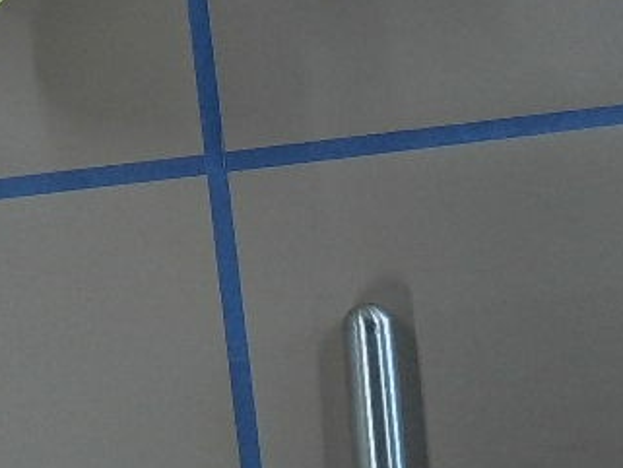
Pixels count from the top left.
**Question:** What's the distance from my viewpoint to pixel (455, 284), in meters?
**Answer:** Around 0.428 meters.

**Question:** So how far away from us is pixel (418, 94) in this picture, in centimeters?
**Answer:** Around 43.1 centimeters.

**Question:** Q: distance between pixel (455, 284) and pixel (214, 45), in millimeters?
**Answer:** Around 161 millimeters.

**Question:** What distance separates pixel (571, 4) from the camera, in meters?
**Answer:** Around 0.436 meters.

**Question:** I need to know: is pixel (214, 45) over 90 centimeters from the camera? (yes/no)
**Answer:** No.

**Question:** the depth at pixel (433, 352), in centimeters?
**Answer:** Around 42.7 centimeters.

